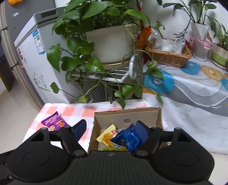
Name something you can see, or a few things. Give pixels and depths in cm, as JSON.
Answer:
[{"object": "blue packet", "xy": [128, 137], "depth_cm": 24.0}, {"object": "white fridge", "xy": [33, 59], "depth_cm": 42.7}, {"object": "white ribbed pot", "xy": [112, 44], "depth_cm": 29.4}, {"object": "wicker basket", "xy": [168, 55], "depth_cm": 31.4}, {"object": "yellow waffle packet", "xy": [107, 136], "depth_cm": 28.6}, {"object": "box", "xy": [128, 116], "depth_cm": 29.8}]

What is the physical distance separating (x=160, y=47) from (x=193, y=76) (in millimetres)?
161

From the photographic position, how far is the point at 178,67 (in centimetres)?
33.1

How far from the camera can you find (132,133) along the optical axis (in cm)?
24.7

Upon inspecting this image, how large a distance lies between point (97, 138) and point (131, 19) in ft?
1.301

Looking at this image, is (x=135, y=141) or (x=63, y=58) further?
(x=63, y=58)

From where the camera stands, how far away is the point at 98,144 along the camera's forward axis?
0.302 meters

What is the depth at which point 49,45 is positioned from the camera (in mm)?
336

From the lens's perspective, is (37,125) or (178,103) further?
(37,125)

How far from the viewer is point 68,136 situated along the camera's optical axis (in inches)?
2.96

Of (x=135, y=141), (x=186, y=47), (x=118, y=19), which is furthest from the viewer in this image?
(x=186, y=47)

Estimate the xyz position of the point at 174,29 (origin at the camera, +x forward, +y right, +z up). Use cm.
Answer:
(41.9, 35.7, 37.6)

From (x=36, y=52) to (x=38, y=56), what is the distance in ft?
0.081

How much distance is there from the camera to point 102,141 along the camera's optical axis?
0.914 ft

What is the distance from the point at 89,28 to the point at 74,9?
0.247 ft

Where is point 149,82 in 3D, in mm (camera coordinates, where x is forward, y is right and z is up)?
(362, 140, 52)

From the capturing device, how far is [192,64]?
34.6cm

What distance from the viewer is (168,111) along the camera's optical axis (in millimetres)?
401
